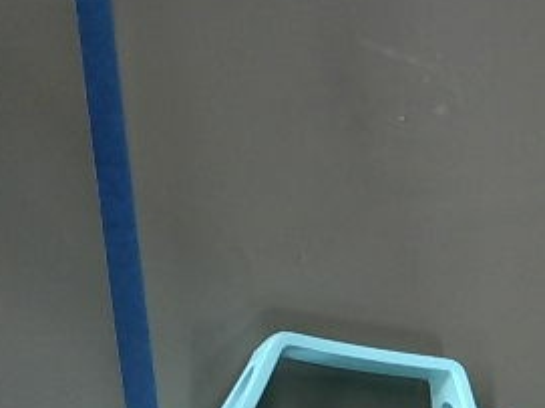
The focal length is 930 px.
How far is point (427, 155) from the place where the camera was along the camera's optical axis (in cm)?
31.5

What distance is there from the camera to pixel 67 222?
0.285 metres

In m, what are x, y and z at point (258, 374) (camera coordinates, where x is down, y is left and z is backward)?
(0.051, 0.004, -0.280)

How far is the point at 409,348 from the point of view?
321mm

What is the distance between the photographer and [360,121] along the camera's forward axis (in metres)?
0.307

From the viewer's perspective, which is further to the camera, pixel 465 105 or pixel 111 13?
pixel 465 105

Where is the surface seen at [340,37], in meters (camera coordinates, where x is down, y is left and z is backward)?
(-0.053, -0.022, -0.301)

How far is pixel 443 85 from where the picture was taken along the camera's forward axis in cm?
31.3

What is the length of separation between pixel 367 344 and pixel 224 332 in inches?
1.98

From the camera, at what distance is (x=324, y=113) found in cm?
30.3

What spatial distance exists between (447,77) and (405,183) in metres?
0.038

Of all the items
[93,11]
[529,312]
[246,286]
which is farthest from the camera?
[529,312]

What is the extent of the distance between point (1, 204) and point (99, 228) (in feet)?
0.092

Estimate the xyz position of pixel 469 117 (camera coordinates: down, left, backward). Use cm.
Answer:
(-3.0, -6.7, -31.7)

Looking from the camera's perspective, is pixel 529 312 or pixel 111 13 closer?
pixel 111 13

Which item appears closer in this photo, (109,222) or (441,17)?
(109,222)

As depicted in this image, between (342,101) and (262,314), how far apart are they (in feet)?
0.243

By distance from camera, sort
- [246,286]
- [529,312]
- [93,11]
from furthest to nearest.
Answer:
[529,312] > [246,286] > [93,11]

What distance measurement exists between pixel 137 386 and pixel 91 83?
0.094m

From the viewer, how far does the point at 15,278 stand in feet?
0.929

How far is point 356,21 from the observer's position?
30.2 cm

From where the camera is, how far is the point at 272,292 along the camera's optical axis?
305mm
